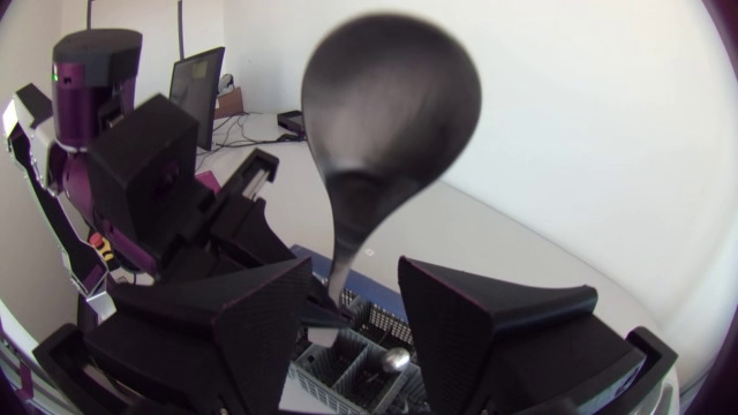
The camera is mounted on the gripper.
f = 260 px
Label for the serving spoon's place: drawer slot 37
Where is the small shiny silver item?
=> It is in the grey divided basket.
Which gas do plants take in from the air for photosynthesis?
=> Carbon dioxide
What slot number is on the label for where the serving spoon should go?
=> Slot 37
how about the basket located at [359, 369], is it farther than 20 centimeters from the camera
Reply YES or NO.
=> YES.
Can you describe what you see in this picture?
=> A robot arm with a black gripper is holding up a large dark spoon near a divided grey basket on a white table, with a monitor in the background.
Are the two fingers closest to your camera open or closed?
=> Open
